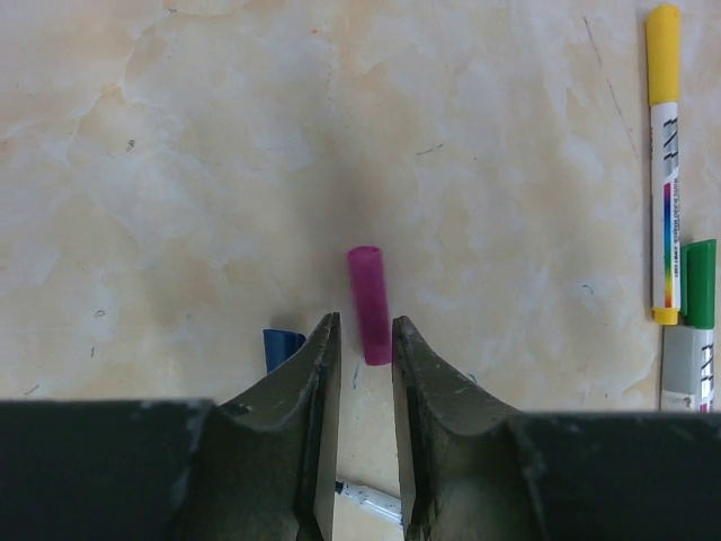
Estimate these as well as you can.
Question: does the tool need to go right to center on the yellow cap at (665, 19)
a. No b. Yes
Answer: b. Yes

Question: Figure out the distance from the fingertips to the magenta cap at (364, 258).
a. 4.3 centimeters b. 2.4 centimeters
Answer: b. 2.4 centimeters

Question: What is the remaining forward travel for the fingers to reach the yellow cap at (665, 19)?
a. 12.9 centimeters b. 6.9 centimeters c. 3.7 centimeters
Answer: a. 12.9 centimeters

